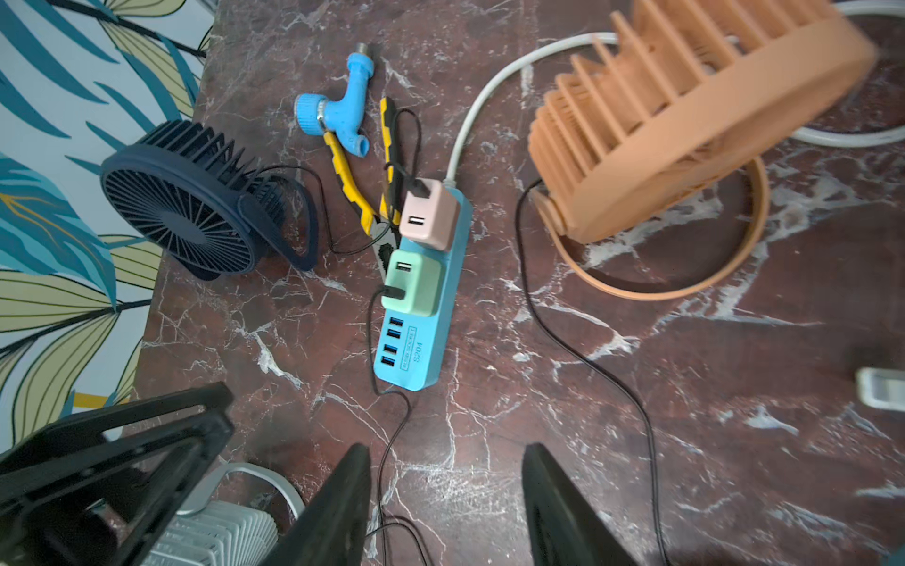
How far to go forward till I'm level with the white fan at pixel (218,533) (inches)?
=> 2.9 in
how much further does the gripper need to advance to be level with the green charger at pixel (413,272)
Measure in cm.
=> 13.3 cm
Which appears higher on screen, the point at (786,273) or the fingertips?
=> The point at (786,273)
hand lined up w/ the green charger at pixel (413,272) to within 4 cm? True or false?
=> True
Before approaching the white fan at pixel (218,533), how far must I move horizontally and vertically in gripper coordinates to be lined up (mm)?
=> 176 mm to the left; 184 mm down
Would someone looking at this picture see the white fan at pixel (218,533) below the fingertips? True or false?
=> True
